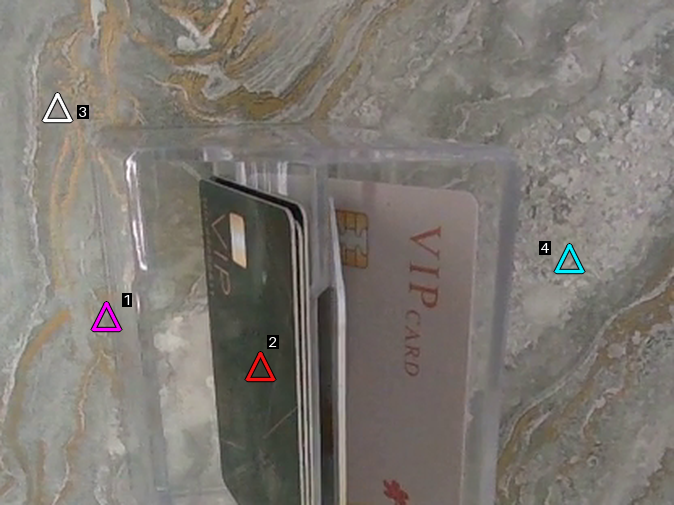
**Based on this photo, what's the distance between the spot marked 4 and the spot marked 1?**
The direct distance between the spot marked 4 and the spot marked 1 works out to 0.13 metres.

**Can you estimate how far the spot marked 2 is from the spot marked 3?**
The straight-line distance between the spot marked 3 and the spot marked 2 is 0.08 metres.

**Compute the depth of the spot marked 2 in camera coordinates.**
Seen from the camera, the spot marked 2 lies at a depth of 0.13 metres.

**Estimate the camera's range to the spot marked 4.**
The camera sees the spot marked 4 at a depth of 0.18 metres.

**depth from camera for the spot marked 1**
The camera's distance to the spot marked 1 comes out to 0.17 metres.

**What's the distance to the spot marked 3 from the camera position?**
The spot marked 3 appears at a camera distance of 0.15 metres.

